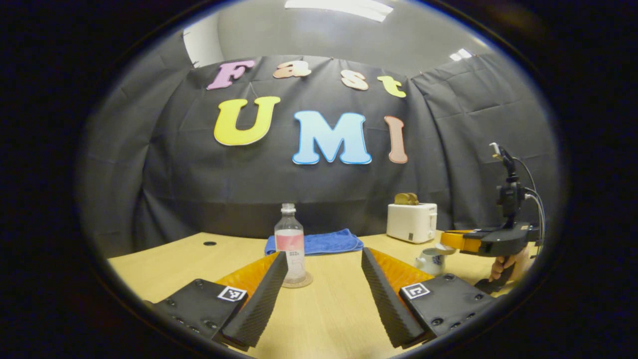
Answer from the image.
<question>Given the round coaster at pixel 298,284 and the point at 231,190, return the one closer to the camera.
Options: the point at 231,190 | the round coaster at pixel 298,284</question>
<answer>the round coaster at pixel 298,284</answer>
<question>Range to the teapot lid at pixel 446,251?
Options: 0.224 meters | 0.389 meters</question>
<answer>0.224 meters</answer>
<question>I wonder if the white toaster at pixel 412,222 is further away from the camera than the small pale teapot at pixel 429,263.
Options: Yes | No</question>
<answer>Yes</answer>
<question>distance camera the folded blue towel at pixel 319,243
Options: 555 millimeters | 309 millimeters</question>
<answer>555 millimeters</answer>
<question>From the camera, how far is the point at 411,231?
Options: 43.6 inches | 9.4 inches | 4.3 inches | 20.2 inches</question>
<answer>20.2 inches</answer>
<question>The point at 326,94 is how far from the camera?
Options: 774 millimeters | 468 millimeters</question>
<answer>774 millimeters</answer>
